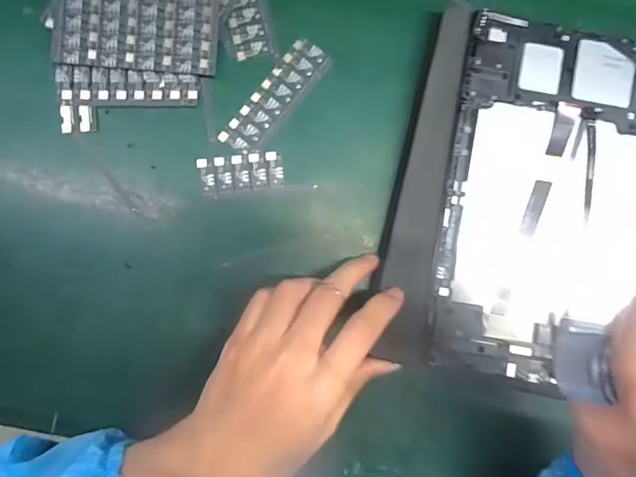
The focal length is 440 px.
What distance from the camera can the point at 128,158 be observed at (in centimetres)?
31.5

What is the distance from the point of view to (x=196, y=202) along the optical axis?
314 mm

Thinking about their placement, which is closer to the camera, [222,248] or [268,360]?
[268,360]

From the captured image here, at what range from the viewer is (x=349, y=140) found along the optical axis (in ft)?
1.037

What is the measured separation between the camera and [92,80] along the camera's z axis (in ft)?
1.010

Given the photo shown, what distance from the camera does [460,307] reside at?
0.309 metres

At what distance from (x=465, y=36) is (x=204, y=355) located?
0.284 metres

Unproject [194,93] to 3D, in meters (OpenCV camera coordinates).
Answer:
(-0.087, -0.103, 0.314)

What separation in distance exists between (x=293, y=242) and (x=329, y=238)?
0.086 feet

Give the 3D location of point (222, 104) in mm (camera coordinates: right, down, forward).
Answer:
(-68, -96, 316)

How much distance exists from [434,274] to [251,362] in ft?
0.460

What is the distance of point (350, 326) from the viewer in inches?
10.28

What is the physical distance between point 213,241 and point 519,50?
0.820 ft

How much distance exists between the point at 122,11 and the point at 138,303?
0.203 meters

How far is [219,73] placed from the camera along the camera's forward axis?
31.4 cm

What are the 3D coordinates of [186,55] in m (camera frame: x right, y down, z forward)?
(-0.092, -0.127, 0.308)

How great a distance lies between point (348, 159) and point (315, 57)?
0.258ft

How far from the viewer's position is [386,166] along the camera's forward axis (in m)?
0.313

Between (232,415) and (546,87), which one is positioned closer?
(232,415)

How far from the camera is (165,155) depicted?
1.035 feet
